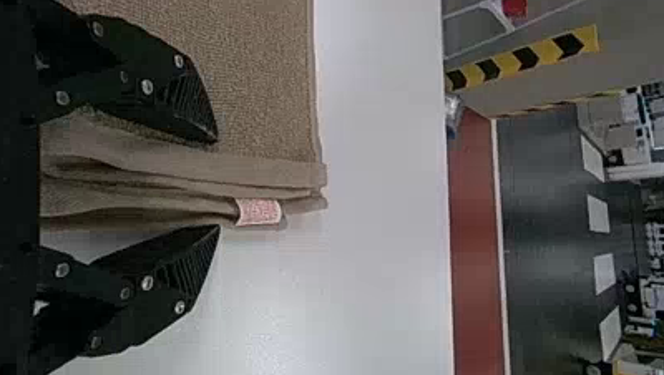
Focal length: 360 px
Measured from the camera, the surface at 268,34 is 0.24 m away.
The range from the camera to the surface at 527,233 is 3.17 m.
Out of the surface at 307,143 and the small label located at 258,213, the one further from the camera is the surface at 307,143.
The surface at 231,203 sits 0.21 m from the camera.
Along the camera's viewing axis, the surface at 658,140 is 9.78 m out.
The distance separating the surface at 537,281 and the surface at 231,203 is roughly 3.70 m.
The camera depth at the surface at 537,281 is 3.25 m.
The 3D distance between the surface at 307,143 and the small label located at 258,213 comes to 0.07 m.
